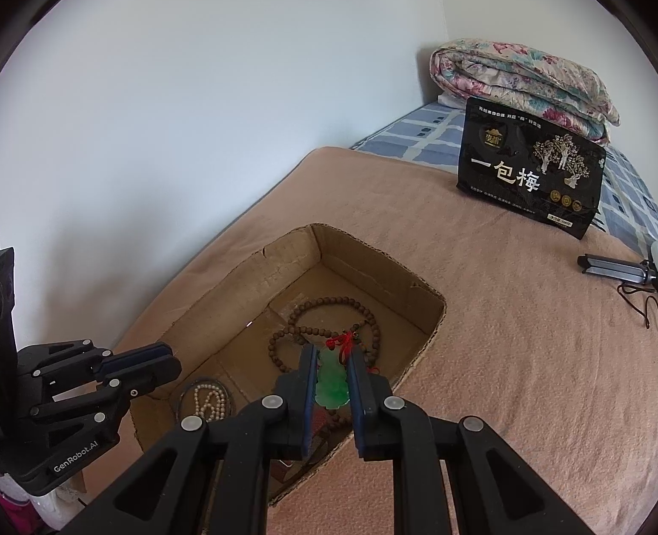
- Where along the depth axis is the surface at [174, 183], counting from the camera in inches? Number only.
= 12.7
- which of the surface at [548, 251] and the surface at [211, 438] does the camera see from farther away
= surface at [548, 251]
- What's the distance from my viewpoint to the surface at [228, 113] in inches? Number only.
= 13.5
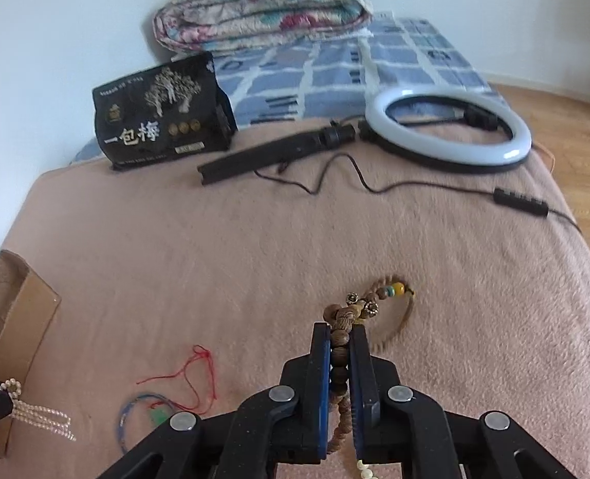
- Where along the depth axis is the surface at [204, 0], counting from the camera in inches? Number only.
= 30.4
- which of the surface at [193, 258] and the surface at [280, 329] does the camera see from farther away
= surface at [193, 258]
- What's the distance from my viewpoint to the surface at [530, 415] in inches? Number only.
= 6.3
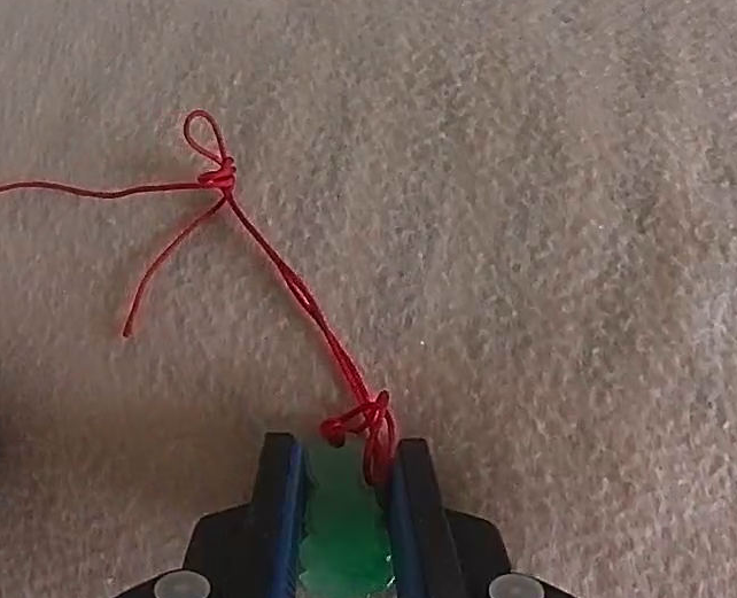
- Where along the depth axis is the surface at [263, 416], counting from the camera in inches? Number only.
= 5.1
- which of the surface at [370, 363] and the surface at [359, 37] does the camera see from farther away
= surface at [359, 37]
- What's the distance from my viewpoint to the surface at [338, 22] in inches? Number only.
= 6.5
